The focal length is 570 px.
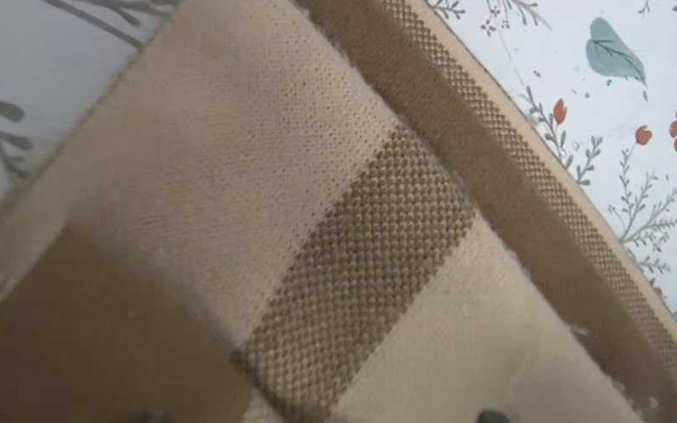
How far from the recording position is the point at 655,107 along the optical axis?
19.0cm

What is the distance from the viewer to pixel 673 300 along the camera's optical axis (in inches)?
7.96

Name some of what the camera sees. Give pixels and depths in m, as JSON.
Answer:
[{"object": "scarf", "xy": [264, 187], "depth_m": 0.131}]

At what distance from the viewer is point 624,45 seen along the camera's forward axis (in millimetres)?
182

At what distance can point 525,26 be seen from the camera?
16.5 cm

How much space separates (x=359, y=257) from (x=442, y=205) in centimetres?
2.5

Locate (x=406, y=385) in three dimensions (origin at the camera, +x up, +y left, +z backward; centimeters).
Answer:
(-3.9, -1.7, -14.9)

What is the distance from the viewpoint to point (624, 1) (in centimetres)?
18.1

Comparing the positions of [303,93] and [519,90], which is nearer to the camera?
[303,93]

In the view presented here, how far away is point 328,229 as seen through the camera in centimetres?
13.6

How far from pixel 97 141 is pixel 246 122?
31 mm

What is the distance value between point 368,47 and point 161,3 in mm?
51

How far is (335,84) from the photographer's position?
13.3cm

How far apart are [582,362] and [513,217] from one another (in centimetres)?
4.6

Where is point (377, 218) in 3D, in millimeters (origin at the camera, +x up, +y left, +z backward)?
(-1, -9, -139)

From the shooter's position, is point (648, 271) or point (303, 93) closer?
point (303, 93)

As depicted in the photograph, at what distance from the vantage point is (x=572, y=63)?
0.17 m
